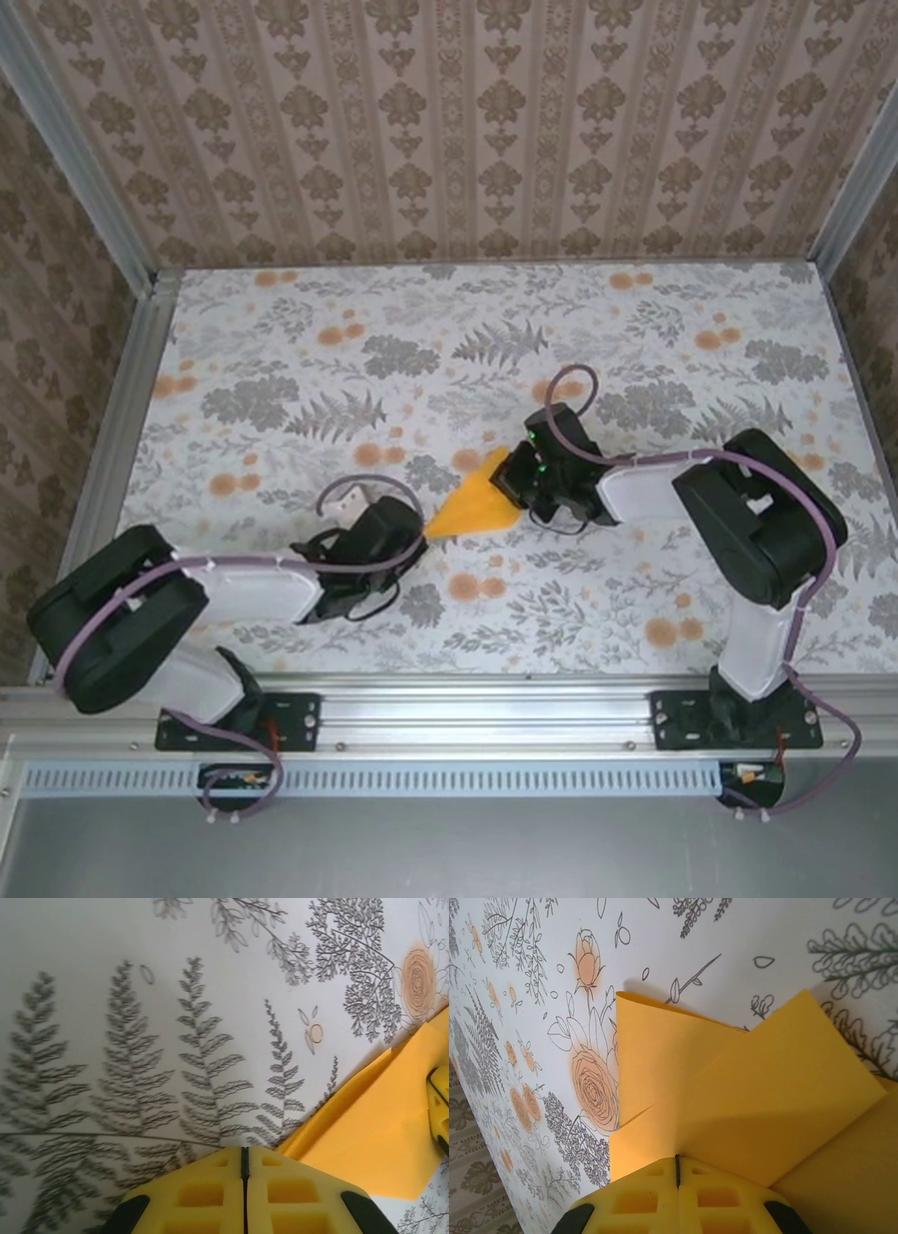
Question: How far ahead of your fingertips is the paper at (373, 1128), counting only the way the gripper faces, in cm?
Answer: 4.1 cm

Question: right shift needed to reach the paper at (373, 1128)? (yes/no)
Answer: yes

